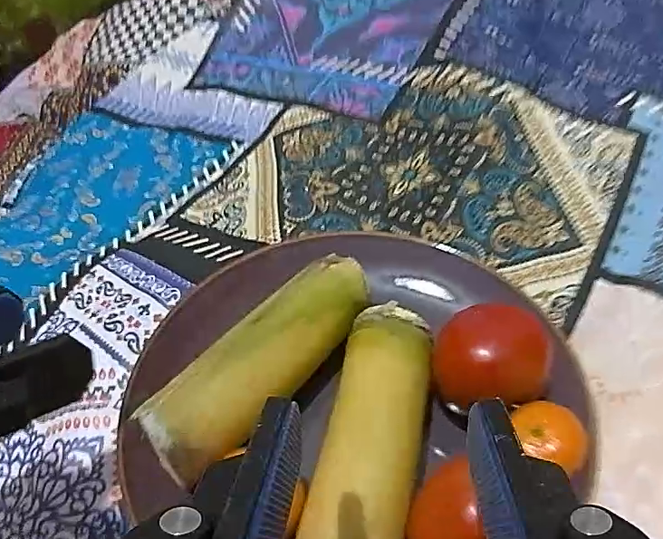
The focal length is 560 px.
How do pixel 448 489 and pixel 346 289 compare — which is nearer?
pixel 448 489

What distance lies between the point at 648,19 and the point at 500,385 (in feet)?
1.05

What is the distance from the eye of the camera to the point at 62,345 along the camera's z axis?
12.7 centimetres

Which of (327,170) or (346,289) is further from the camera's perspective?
(327,170)

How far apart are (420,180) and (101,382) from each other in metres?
0.20

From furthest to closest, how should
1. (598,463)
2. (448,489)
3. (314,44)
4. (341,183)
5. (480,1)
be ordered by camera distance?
(314,44) > (480,1) > (341,183) > (598,463) > (448,489)

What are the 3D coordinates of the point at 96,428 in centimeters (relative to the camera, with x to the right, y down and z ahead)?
(-11.2, 7.3, 24.1)

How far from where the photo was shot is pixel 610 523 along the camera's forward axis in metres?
0.07

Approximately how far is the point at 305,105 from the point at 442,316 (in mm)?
205

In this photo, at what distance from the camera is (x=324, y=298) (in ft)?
0.76

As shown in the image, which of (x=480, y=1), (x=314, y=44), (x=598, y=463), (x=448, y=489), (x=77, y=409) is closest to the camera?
(x=448, y=489)

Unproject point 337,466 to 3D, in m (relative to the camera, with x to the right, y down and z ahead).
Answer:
(0.001, 0.069, 0.188)

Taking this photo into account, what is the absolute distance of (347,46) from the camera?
40.7 cm

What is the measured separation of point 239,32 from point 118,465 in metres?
0.38

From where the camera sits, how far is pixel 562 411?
7.56 inches

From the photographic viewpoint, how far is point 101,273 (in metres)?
0.30

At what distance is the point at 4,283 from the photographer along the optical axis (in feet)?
1.05

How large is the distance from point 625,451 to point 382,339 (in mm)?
112

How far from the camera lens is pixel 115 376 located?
0.26m

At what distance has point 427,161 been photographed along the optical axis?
316 mm

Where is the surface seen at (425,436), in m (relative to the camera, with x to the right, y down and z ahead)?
(0.037, 0.068, 0.219)

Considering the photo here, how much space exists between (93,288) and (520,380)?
23.0 cm

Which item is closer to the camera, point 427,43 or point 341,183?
point 341,183
